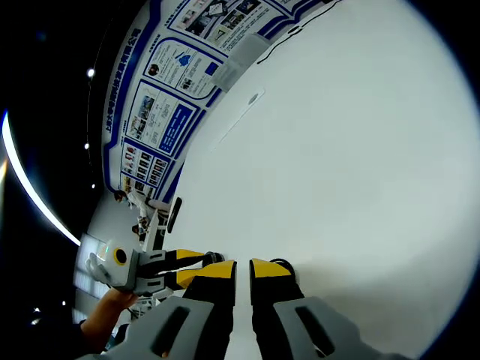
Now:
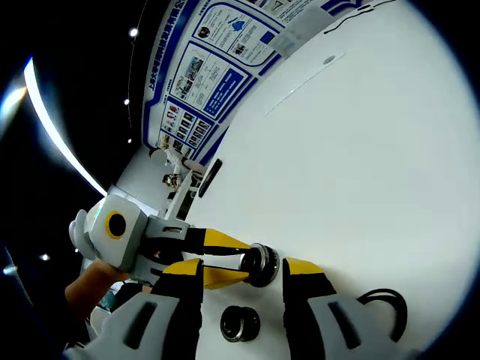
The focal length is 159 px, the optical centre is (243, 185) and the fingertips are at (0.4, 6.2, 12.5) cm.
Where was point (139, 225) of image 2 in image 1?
[134, 256]
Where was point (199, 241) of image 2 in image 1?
[175, 257]
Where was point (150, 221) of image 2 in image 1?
[140, 253]
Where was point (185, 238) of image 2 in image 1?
[165, 259]
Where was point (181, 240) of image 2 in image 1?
[163, 260]
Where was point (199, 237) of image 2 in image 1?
[174, 255]
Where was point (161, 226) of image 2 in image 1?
[148, 256]
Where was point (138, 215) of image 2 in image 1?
[132, 249]
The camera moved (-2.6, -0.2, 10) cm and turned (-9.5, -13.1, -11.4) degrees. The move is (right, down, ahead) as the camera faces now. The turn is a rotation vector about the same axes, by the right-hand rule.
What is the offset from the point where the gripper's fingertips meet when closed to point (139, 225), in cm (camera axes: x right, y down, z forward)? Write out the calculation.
In image 1: (134, 256)
Lens distortion: too large to triangulate
Depth by eye: about 13.6 cm
Right of the camera: about -10.8 cm
Down from the camera: about 4.1 cm
From the fingertips = (right, down, depth) - fingertips = (-10.8, 4.1, 13.6) - (0.4, 6.2, 12.5) = (-11.2, -2.1, 1.1) cm
Would the fingertips close on that exact spot? no
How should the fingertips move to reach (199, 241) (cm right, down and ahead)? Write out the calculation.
In image 1: (175, 257)
Lens distortion: too large to triangulate
Depth by eye: about 14.9 cm
Right of the camera: about -4.3 cm
Down from the camera: about 5.5 cm
From the fingertips = (right, down, depth) - fingertips = (-4.3, 5.5, 14.9) - (0.4, 6.2, 12.5) = (-4.7, -0.7, 2.4) cm
Would the fingertips close on that exact spot? no
